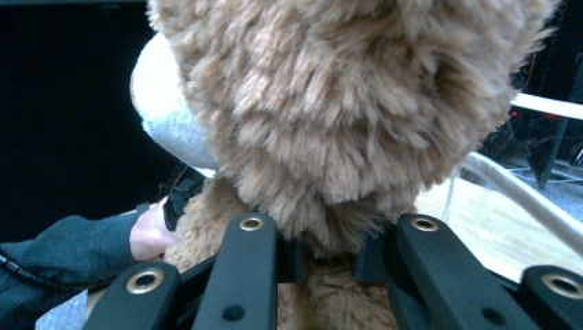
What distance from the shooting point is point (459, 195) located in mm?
493

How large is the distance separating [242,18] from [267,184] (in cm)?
3.7

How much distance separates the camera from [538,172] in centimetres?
142.7

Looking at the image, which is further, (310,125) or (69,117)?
(69,117)

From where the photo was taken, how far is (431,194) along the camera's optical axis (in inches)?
19.84

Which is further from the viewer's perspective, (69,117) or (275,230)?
(69,117)

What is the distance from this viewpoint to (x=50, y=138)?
946 mm

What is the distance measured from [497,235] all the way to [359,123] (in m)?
0.441

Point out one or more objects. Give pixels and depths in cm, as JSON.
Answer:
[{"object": "bear", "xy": [344, 103], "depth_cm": 5.9}]

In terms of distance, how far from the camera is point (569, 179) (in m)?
1.586

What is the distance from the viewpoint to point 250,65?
2.48 inches

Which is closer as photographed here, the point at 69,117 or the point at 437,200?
the point at 437,200

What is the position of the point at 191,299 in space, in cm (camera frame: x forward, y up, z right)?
(6.7, -3.0, -2.2)

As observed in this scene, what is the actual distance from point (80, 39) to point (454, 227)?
112.3 centimetres

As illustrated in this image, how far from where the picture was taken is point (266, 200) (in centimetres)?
7.5

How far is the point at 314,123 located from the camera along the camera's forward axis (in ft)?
0.204

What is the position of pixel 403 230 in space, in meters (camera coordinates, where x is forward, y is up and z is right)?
(0.072, -0.016, 0.027)

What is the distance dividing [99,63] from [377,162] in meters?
1.167
